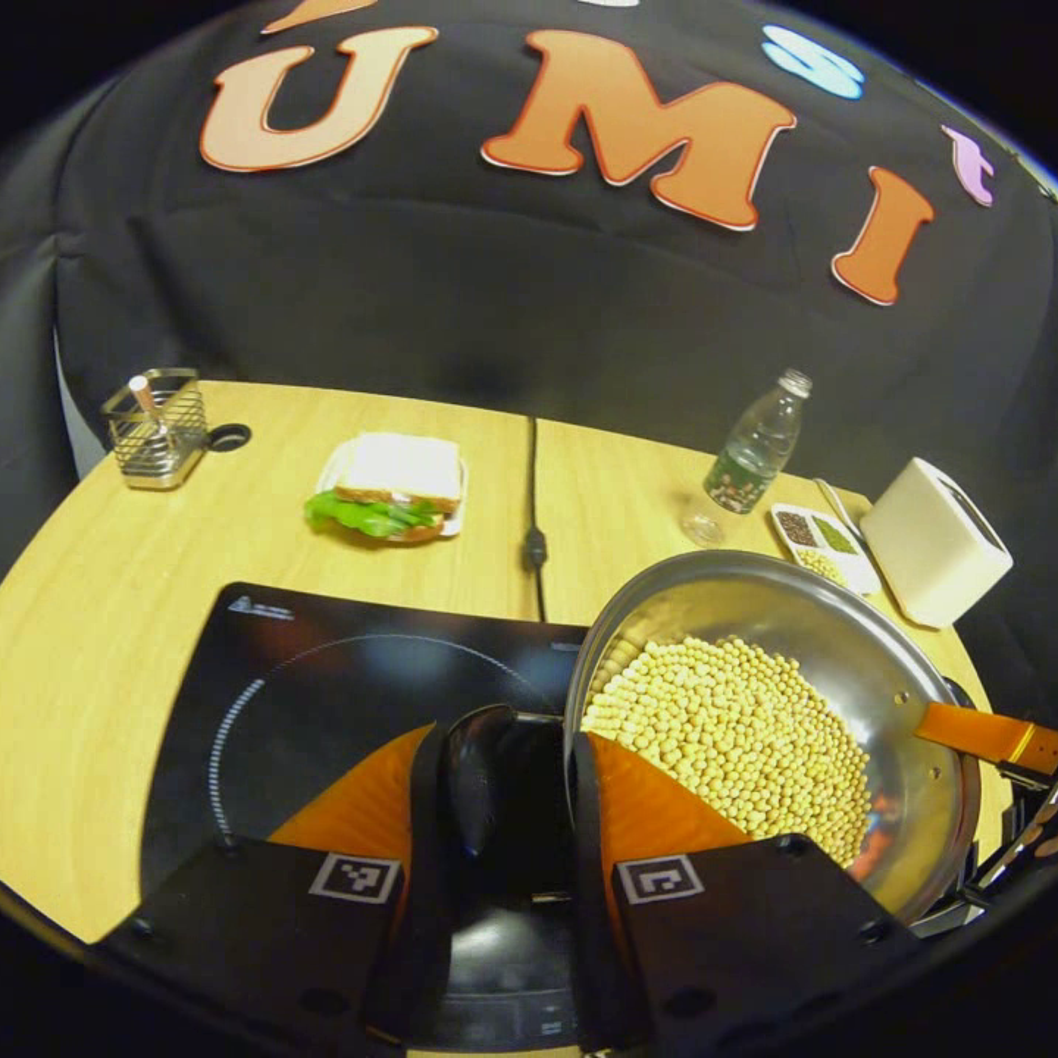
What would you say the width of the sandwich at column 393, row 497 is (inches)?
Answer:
Around 4.1 in
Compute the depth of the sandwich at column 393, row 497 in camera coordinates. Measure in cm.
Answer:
Around 37.1 cm
